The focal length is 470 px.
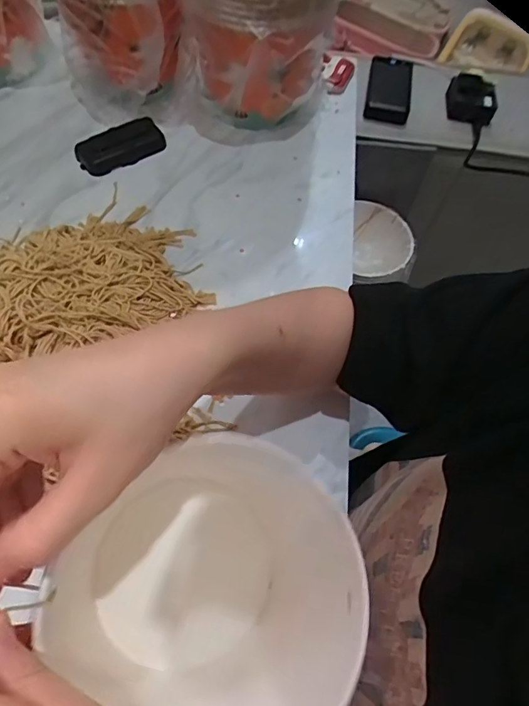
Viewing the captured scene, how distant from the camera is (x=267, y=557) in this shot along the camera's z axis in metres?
0.367

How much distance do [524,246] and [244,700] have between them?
905 mm

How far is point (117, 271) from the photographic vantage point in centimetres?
46.0

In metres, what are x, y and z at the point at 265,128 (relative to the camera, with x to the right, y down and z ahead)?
(0.001, -0.294, 0.620)

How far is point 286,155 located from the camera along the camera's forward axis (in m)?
0.612

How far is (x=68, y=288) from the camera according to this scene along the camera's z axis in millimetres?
418

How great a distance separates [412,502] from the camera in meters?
0.307

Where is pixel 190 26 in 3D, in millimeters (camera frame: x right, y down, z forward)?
(-82, -363, 526)

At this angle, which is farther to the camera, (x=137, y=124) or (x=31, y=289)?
(x=137, y=124)

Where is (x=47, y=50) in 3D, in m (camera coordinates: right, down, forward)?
(-0.289, -0.402, 0.630)

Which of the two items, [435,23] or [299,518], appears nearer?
[299,518]

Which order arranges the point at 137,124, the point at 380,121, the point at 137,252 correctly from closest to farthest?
the point at 137,252 → the point at 137,124 → the point at 380,121

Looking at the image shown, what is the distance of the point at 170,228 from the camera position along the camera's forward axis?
1.765 ft

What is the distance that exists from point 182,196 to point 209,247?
3.45 inches

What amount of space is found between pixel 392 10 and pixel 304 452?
3.649 ft

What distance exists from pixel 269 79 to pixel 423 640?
56.4cm

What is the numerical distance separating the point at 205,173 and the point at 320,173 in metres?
0.142

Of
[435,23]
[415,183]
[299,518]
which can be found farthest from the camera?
[435,23]

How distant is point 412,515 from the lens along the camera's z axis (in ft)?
0.992

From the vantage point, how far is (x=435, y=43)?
108.7 centimetres

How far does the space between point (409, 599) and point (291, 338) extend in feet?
0.557

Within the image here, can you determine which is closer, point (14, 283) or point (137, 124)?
point (14, 283)

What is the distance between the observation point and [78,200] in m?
0.554
